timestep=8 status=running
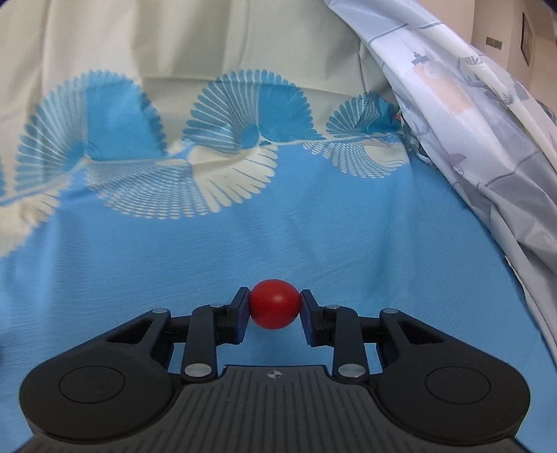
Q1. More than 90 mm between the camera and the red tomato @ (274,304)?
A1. Yes.

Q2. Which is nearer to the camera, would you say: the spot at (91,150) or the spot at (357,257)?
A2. The spot at (357,257) is in front.

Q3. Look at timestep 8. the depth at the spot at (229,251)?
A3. 225 mm.

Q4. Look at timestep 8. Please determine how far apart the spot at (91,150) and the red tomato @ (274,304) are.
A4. About 356 mm apart.

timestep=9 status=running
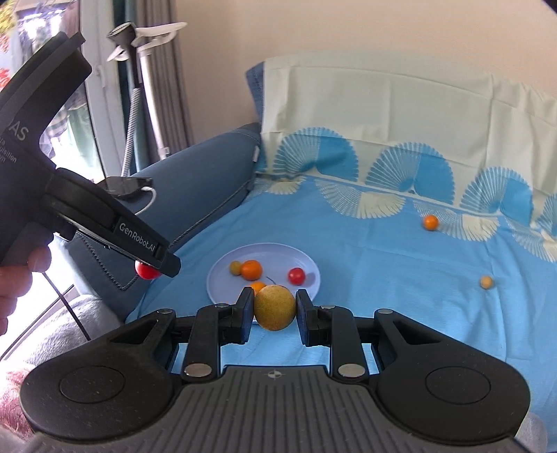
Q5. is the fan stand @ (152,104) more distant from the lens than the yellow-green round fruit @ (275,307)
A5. Yes.

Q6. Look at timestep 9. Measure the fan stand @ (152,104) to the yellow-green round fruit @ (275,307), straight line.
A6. roughly 960 mm

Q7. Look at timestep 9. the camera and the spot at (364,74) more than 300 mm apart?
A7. Yes.

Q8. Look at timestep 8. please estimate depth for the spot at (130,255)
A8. Roughly 205 mm.

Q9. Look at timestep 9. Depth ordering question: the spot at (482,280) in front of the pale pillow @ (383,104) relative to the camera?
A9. Yes.

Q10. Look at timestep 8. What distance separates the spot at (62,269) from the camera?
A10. 175 mm.

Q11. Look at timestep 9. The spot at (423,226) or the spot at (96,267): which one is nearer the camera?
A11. The nearer one is the spot at (96,267).

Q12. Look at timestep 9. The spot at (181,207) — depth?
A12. I'd say 535 mm.

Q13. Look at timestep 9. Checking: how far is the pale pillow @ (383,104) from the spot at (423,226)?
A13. Around 350 mm, point to point.

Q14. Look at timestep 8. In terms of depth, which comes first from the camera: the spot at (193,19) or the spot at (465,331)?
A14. The spot at (465,331) is closer to the camera.

